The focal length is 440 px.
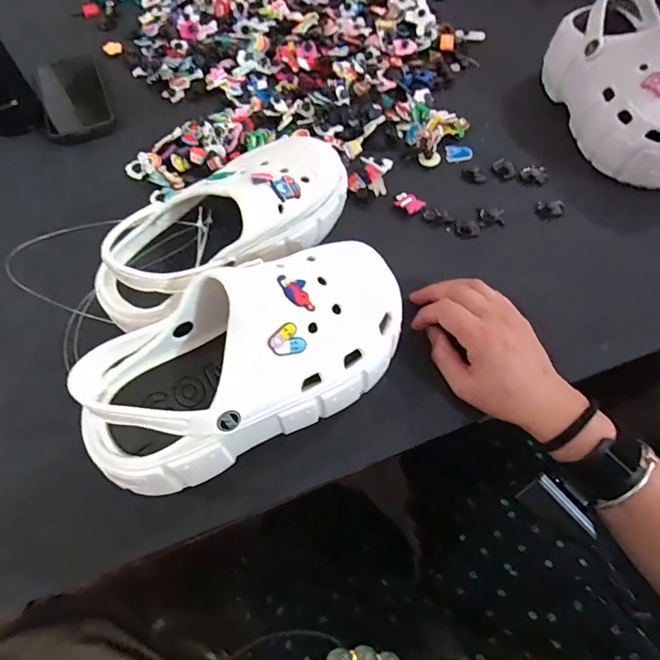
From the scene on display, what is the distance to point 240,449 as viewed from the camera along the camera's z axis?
318mm

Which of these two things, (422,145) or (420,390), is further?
(422,145)

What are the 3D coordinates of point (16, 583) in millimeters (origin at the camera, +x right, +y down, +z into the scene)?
(-231, 187, 325)

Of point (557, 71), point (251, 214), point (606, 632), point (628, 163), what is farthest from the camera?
point (557, 71)

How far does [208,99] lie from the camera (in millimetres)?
556

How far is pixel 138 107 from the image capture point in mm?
564

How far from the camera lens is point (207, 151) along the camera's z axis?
1.634 feet

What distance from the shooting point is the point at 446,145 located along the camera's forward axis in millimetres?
508

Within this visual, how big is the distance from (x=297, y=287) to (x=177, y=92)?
0.409 meters

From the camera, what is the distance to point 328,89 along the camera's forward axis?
1.736 ft

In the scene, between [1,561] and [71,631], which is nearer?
[1,561]

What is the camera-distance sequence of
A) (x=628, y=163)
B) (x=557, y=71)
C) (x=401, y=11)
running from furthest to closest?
(x=401, y=11), (x=557, y=71), (x=628, y=163)

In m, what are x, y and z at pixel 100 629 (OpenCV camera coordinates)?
(-0.351, 0.458, 0.675)

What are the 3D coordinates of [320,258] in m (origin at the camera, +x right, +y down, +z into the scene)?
(-0.007, -0.055, 0.340)

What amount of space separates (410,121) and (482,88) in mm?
460

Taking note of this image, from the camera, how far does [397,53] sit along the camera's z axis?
0.581 meters

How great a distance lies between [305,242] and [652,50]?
388mm

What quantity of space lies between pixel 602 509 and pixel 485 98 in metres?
0.800

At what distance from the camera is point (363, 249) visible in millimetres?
358

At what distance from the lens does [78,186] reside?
0.500 meters

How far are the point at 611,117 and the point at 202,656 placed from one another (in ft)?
2.819

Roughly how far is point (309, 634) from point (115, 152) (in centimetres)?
57.3

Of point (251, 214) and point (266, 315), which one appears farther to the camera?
point (251, 214)
